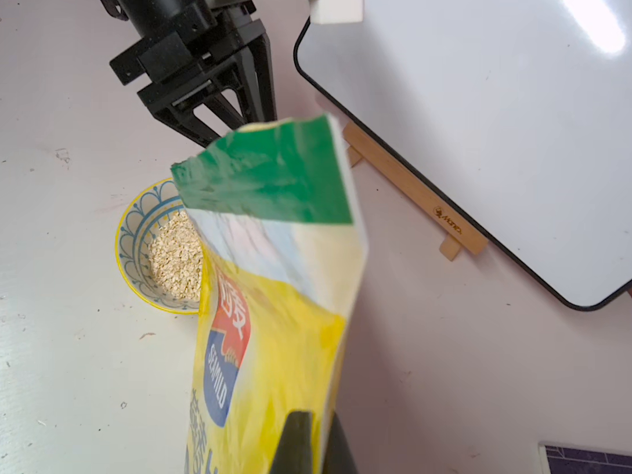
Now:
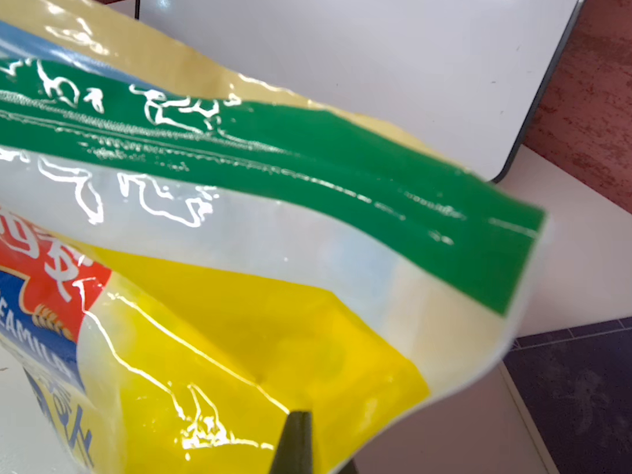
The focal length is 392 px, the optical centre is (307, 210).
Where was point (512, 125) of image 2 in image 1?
[625, 272]
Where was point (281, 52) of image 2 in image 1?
[438, 119]
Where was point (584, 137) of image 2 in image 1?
out of view
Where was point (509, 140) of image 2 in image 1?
[616, 283]
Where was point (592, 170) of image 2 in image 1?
out of view
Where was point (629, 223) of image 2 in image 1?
out of view
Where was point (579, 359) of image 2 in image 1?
out of view
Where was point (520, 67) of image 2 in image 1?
out of view
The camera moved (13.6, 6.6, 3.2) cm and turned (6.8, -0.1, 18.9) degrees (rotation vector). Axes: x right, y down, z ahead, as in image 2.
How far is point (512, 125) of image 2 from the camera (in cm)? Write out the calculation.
In image 1: (625, 272)
Lens distortion: small
Corrected for the turn = (625, 272) rotated by (-6.8, 0.1, -18.9) degrees = (640, 211)
Disparity in x = 640 - 512 = 128 px
Pixels from centre = 640 - 307 = 333 px
Depth = (focal length * move right - pixels from centre * move ahead) / disparity = (392 * 13.6 - 333 * 3.2) / 128 = (5331.2 - 1065.6) / 128 = 4265.6 / 128 = 33.3 cm
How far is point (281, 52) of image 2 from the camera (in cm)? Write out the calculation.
In image 1: (438, 119)
Lens distortion: small, but non-square pixels can throw off triangulation
Depth ≈ 39.0 cm
